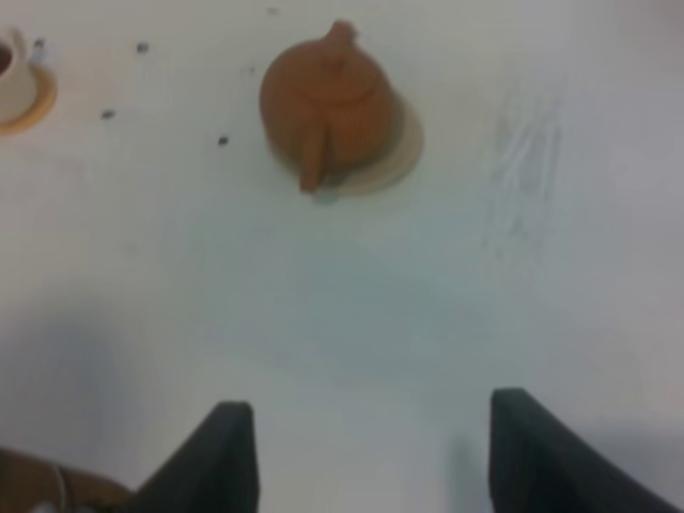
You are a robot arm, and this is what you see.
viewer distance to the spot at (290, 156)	42.3 cm.
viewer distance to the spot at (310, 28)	50.2 cm.
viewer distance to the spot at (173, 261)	40.1 cm.
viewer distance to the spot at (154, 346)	37.4 cm.
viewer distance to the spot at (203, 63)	48.3 cm.
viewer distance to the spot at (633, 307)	38.9 cm.
